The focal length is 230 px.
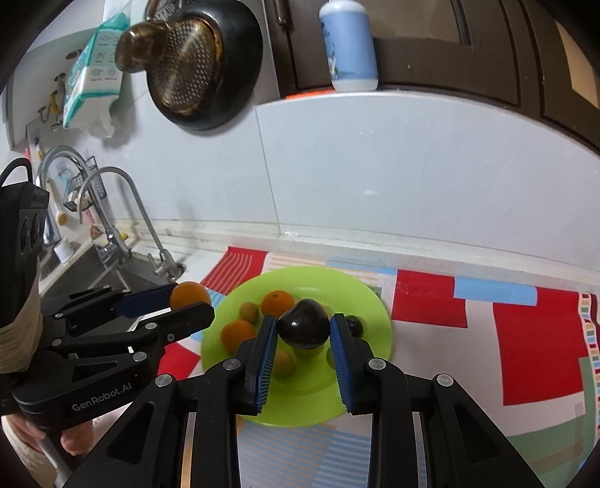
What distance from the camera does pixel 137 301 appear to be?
134 mm

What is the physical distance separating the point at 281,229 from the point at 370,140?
7.60 inches

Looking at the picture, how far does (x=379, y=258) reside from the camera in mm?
306

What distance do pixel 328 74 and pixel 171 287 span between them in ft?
1.05

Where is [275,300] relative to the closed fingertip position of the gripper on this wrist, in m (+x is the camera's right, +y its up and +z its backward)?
(-0.033, -0.012, -0.132)

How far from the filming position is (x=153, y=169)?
38.7cm

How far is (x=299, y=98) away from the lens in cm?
22.8

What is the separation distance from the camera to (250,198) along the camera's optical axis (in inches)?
13.74

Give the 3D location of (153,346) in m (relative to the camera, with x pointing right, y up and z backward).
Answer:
(-0.074, -0.044, -0.091)

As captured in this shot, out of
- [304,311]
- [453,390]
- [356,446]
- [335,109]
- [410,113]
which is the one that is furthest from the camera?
[335,109]

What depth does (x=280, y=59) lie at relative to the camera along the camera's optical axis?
244 mm

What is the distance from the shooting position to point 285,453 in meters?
0.15

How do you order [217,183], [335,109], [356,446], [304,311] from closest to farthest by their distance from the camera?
[304,311], [356,446], [335,109], [217,183]

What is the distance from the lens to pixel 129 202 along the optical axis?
0.50 metres

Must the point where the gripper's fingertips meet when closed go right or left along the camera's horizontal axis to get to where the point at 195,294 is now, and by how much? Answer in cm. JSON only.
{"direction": "left", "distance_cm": 7.7}

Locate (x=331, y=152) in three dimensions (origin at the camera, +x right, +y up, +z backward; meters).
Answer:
(0.034, 0.127, -0.258)

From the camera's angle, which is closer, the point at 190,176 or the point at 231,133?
the point at 231,133

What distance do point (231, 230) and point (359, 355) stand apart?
35.9 centimetres

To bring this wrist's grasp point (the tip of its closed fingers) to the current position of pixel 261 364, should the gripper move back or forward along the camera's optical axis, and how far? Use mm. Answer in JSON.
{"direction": "back", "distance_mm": 49}

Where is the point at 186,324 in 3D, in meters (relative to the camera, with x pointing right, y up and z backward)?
(-0.070, -0.040, -0.121)

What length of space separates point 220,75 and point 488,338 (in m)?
0.45

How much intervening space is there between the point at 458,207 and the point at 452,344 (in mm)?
163

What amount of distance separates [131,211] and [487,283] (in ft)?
2.70

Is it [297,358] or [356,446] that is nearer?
[356,446]

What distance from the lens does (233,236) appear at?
395 millimetres

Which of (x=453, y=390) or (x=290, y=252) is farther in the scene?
(x=290, y=252)

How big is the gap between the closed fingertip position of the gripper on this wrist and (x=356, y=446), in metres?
0.14
